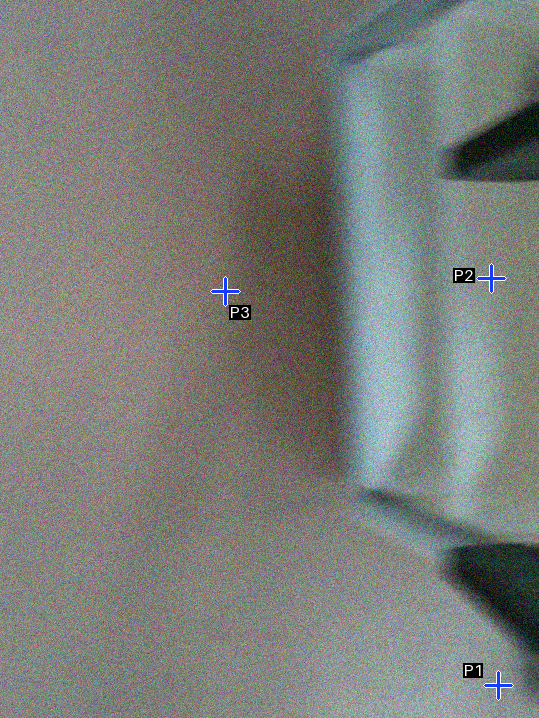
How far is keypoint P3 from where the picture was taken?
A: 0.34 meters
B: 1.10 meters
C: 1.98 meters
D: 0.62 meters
A
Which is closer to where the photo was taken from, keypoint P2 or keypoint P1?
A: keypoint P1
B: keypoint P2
B
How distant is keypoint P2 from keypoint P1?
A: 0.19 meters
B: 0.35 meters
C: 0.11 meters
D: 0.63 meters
B
